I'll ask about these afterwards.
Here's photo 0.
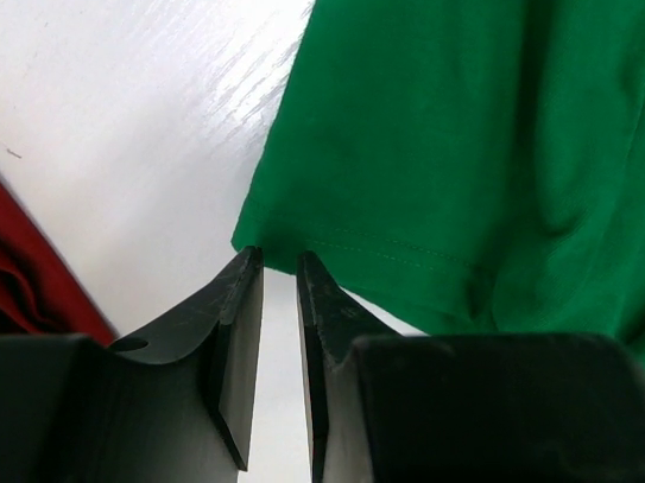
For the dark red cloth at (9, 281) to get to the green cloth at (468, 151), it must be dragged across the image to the right.
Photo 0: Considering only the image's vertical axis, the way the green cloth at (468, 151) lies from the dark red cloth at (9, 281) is up.
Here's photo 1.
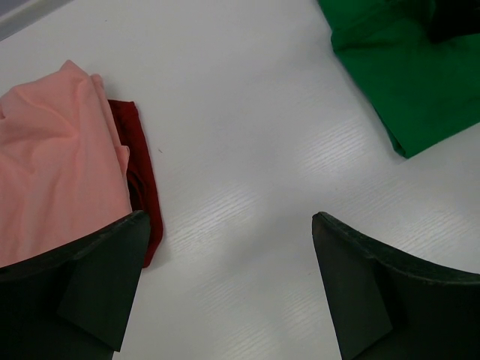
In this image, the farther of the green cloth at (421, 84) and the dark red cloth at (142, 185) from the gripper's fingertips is the green cloth.
